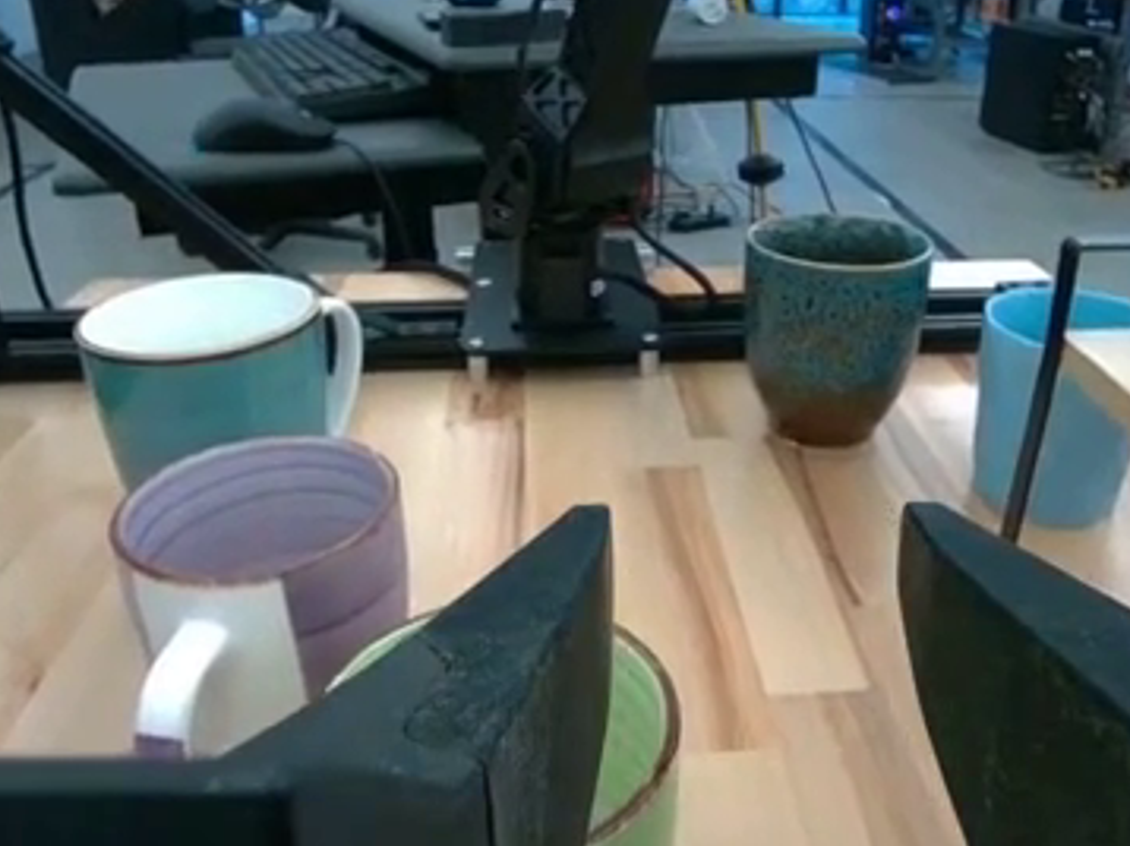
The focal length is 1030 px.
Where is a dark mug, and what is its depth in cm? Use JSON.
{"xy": [838, 269], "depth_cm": 51.3}
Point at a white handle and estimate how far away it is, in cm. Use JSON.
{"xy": [351, 329], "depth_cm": 49.8}
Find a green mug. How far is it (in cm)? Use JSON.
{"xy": [632, 822], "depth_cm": 22.0}
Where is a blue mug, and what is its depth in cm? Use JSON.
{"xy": [206, 345], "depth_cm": 39.1}
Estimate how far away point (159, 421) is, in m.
0.394
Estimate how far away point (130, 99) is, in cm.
107.2
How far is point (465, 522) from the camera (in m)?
0.499
